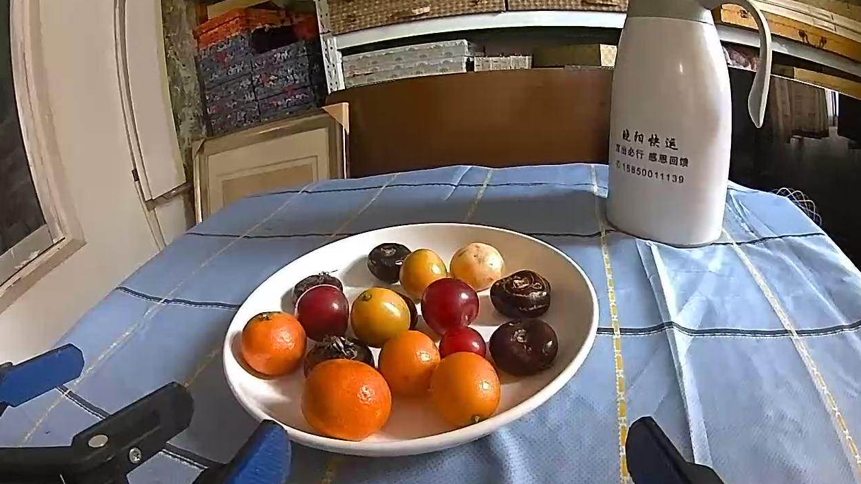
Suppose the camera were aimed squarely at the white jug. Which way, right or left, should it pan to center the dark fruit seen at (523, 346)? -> Left.
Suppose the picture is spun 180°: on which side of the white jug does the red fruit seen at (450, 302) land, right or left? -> Right.
